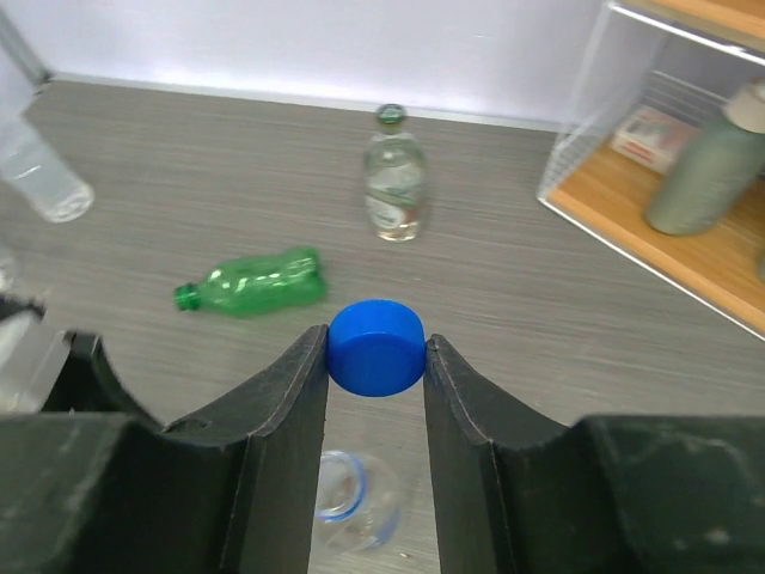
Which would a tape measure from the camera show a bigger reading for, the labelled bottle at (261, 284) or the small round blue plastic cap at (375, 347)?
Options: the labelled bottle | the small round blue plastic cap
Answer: the labelled bottle
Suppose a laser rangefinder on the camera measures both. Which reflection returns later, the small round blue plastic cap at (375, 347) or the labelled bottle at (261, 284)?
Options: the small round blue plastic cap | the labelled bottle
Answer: the labelled bottle
